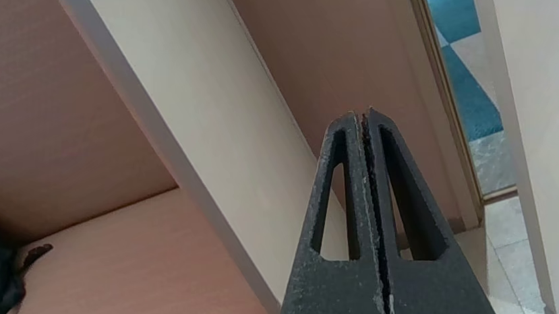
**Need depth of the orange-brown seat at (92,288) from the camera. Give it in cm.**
Somewhere near 82.4 cm.

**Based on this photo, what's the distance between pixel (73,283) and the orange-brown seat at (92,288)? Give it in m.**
It's about 0.076 m.

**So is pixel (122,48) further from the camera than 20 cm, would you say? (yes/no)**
yes

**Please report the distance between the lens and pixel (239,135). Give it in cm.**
The depth is 61.2 cm.

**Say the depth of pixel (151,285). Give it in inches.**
It's about 29.1 in away.

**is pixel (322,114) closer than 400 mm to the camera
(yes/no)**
no

